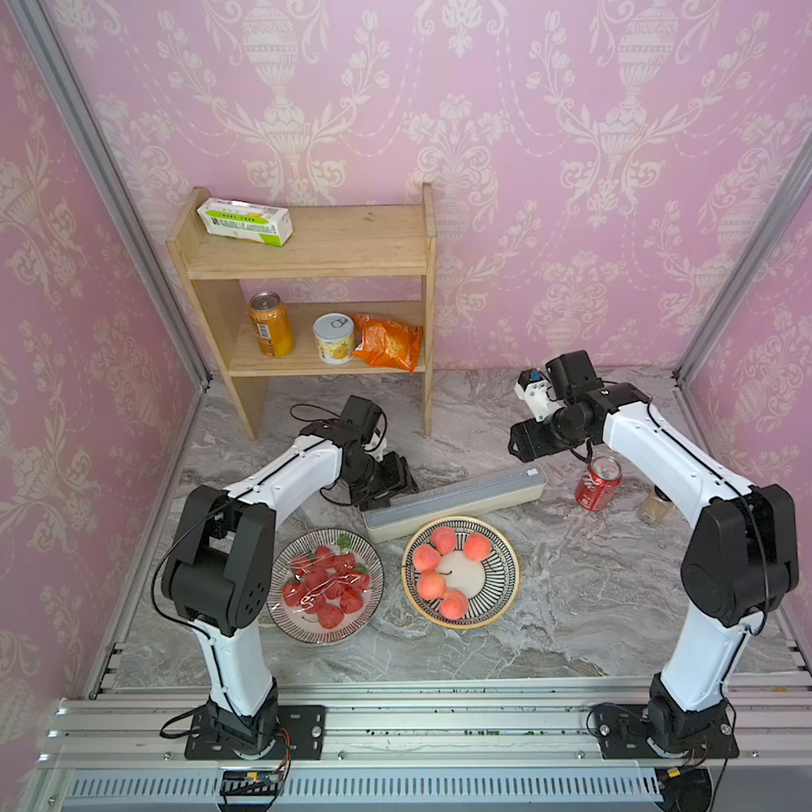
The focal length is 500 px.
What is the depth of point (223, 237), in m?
0.831
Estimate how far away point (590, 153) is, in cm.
86.3
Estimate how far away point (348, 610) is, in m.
0.847
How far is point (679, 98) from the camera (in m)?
0.796
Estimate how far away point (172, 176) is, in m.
0.895
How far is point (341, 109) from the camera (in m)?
0.813
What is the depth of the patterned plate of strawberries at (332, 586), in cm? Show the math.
Physical size ≈ 19.6 cm
Edge pixels: (323, 644), (340, 529)
Apparent size = √((340 − 323)² + (644 − 529)²) = 116 px
Depth = focal length × physical size / apparent size = 500 × 19.6 / 116 = 84.5 cm
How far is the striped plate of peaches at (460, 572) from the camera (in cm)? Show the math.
Physical size ≈ 21.0 cm
Edge pixels: (419, 614), (501, 531)
Apparent size = √((501 − 419)² + (614 − 531)²) = 117 px
Depth = focal length × physical size / apparent size = 500 × 21.0 / 117 = 89.7 cm
